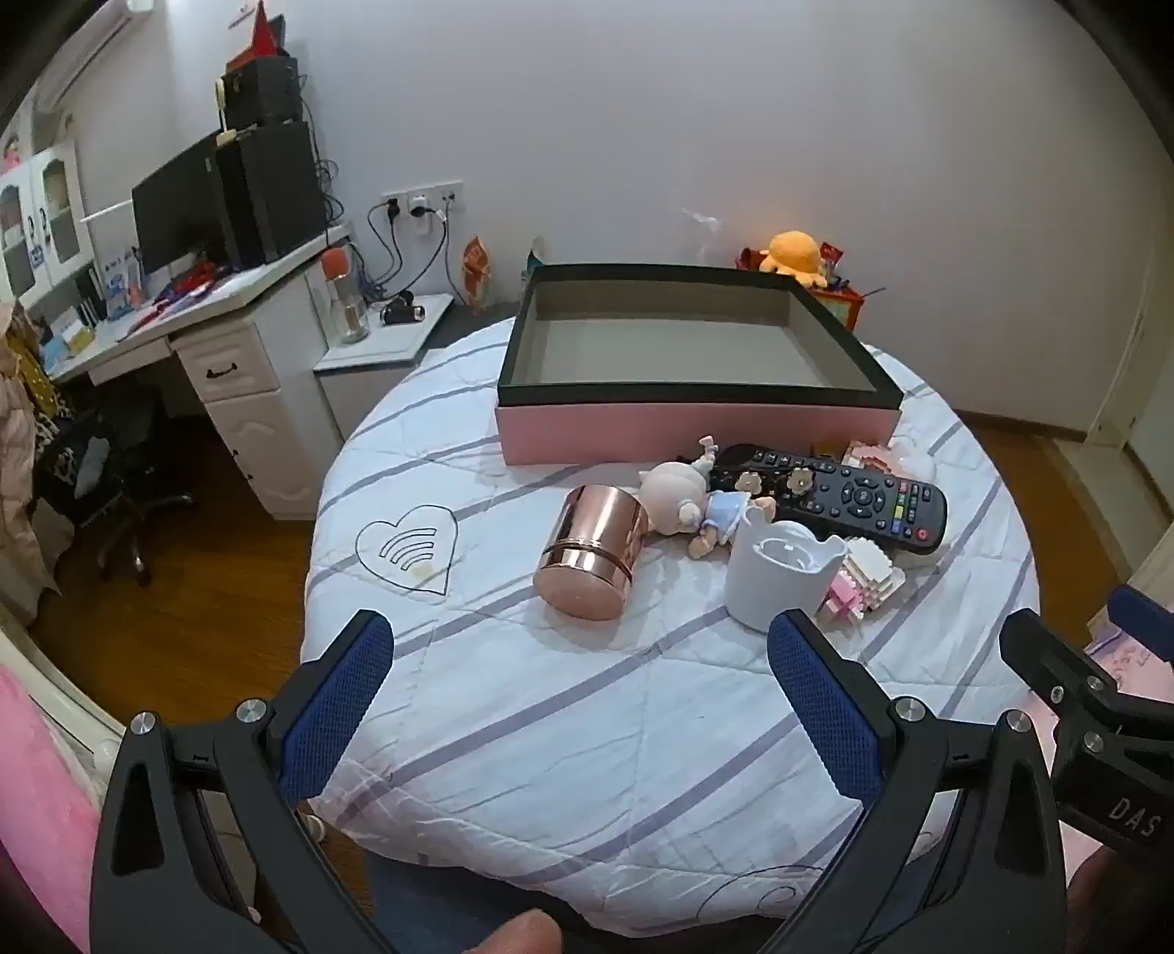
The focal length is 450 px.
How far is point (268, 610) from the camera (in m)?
0.987
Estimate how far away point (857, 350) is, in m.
0.307
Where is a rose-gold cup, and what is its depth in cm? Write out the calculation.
Location: (593, 548)
Edge pixels: (569, 615), (617, 488)
Apparent span = sqrt((617 - 569)**2 + (615 - 488)**2) = 136 px
Real span ~ 6.6 cm
Distance = focal length * real span / apparent span = 450 * 6.6 / 136 = 21.8 cm
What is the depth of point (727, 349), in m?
0.398
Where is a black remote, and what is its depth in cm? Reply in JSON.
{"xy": [825, 494], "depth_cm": 23.3}
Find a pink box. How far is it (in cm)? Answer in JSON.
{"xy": [625, 362], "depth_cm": 38.1}
